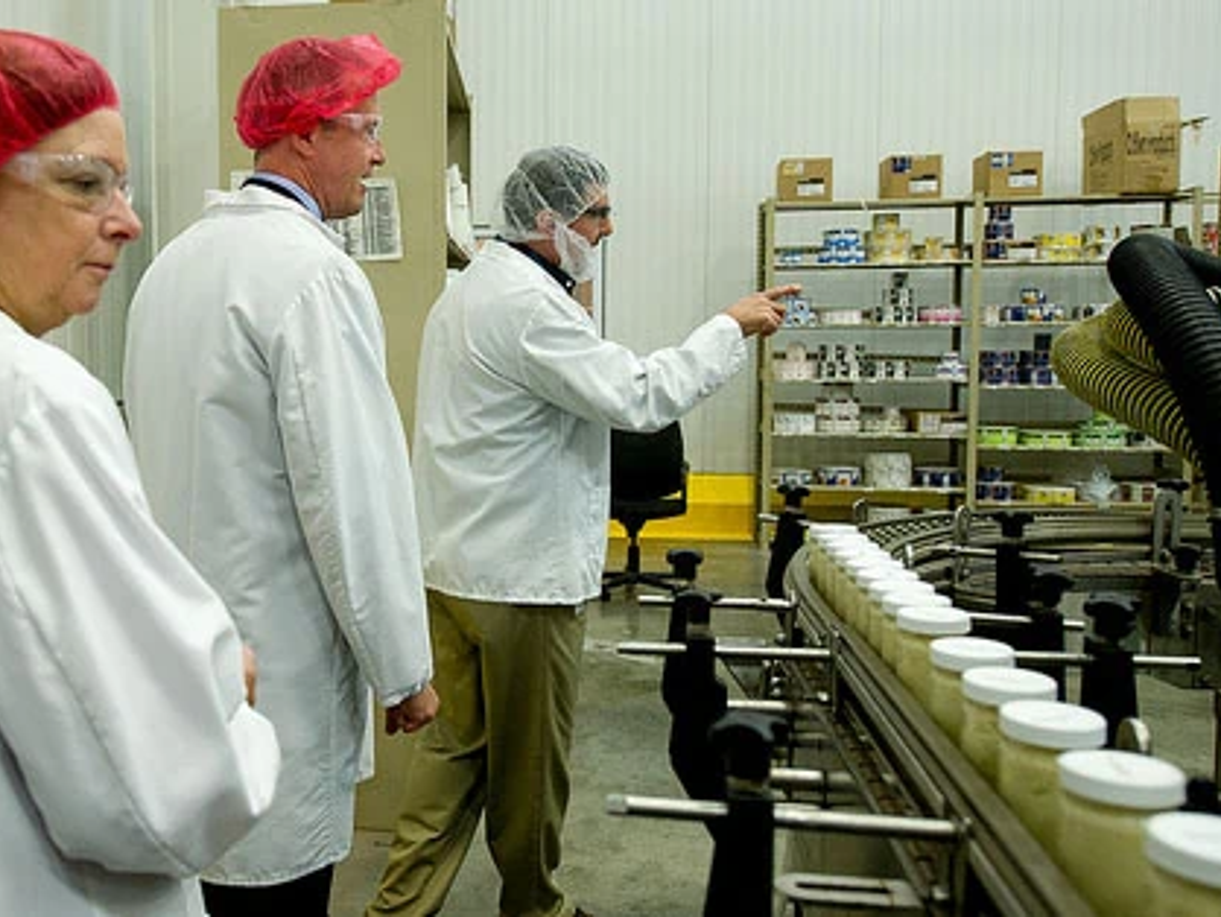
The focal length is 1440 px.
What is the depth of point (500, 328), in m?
2.672
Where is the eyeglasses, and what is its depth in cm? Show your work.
Position in the image: (74, 179)
Edge pixels: (10, 162), (132, 197)
Size in pixels = √((132 − 10)² + (197 − 162)²) = 127 px
Physical size ≈ 11.7 cm
Depth = focal length × physical size / size in pixels = 1440 × 11.7 / 127 = 132.7 cm
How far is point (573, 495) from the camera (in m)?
2.710
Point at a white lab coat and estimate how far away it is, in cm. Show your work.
Position in the image: (284, 492)
Edge pixels: (238, 194), (343, 854)
Size in pixels = √((343 − 238)² + (854 − 194)²) = 668 px
Physical size ≈ 90.3 cm
Depth = focal length × physical size / size in pixels = 1440 × 90.3 / 668 = 194.7 cm
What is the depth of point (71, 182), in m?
1.315
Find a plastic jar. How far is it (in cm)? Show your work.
Position in the image: (1041, 757)
Edge pixels: (1026, 827), (1053, 702)
Size in pixels = √((1053 − 1026)² + (827 − 702)²) = 128 px
Physical size ≈ 11.3 cm
Depth = focal length × physical size / size in pixels = 1440 × 11.3 / 128 = 127.1 cm
